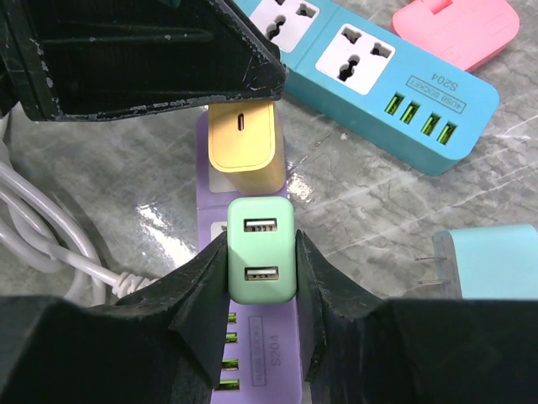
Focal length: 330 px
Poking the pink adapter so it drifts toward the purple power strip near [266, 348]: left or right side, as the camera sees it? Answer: right
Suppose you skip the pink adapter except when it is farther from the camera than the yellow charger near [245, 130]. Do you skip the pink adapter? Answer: no
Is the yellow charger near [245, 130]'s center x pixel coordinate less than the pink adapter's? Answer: yes
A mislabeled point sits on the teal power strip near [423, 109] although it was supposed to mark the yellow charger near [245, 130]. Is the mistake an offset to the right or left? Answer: right
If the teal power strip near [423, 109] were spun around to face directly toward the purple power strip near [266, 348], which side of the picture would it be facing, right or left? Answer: left
